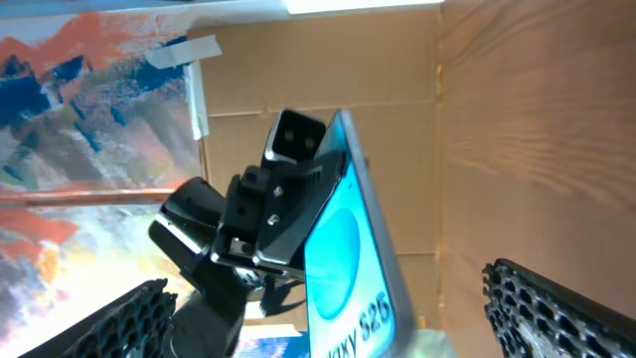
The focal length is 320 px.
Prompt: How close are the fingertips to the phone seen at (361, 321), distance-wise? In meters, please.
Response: 0.029 m

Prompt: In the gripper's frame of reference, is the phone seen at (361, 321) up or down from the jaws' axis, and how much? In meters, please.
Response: 0.022 m down

